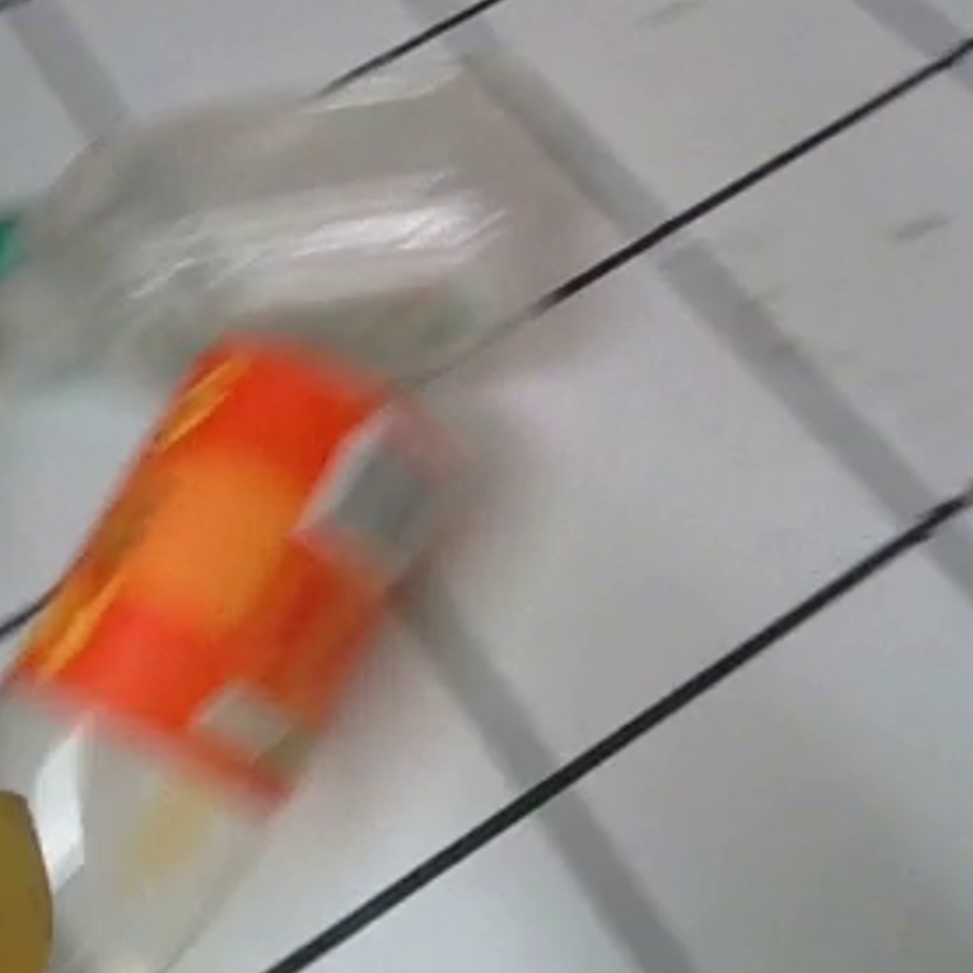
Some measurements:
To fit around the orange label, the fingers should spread 0.06 m.
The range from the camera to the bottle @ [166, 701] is 0.24 m.
